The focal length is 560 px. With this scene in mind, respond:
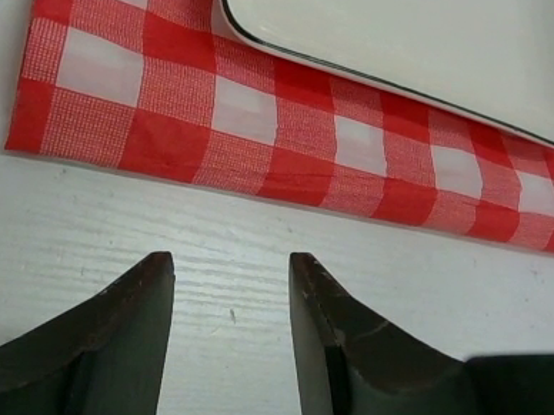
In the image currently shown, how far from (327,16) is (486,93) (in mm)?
110

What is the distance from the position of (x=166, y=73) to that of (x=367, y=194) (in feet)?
0.371

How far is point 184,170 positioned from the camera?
239 mm

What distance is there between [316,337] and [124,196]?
0.519ft

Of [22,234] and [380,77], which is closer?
[22,234]

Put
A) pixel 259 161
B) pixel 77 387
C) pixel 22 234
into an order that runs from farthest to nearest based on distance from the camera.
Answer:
pixel 259 161 → pixel 22 234 → pixel 77 387

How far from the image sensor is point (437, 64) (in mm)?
322

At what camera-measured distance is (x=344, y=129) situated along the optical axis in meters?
0.276

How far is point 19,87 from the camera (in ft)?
0.679

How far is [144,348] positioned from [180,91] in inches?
5.60

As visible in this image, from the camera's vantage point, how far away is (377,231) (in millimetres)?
294

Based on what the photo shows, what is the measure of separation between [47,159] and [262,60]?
0.109 m

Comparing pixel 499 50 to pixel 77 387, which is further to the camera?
pixel 499 50

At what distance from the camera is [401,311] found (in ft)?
0.948

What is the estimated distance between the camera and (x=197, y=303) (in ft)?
0.779

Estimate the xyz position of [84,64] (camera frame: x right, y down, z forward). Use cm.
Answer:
(-7.4, -5.5, 21.3)

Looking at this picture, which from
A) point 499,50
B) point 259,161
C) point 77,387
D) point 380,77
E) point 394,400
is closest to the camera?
point 394,400

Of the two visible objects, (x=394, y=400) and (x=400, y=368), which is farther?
(x=400, y=368)

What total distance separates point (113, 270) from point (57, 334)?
13.9 centimetres

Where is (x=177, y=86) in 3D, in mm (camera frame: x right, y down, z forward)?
(-42, -51, 232)

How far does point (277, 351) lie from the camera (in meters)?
0.250

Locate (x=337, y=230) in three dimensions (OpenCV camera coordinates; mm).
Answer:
(30, 11, 282)

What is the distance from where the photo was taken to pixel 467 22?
346 mm
